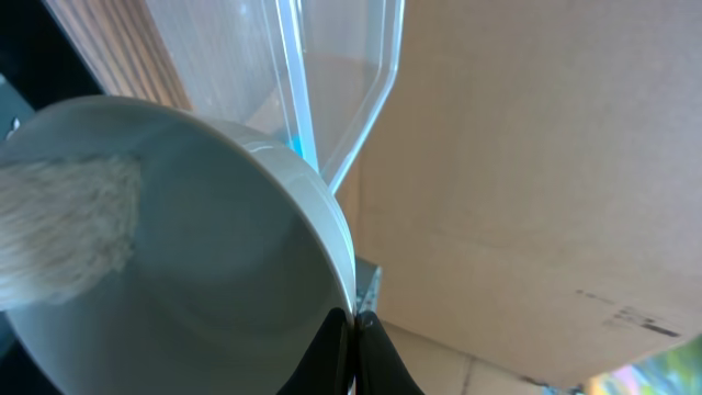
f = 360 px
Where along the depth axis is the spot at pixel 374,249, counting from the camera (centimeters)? Its depth is about 102 cm.
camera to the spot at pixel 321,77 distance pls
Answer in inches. The spot at pixel 321,77 sits about 14 in away.
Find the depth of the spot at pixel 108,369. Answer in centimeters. The depth is 13 cm.
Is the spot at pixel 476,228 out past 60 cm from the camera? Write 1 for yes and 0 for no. 1
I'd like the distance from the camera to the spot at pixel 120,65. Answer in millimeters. Estimated at 187 mm.
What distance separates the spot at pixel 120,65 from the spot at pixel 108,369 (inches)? Roughly 6 in.
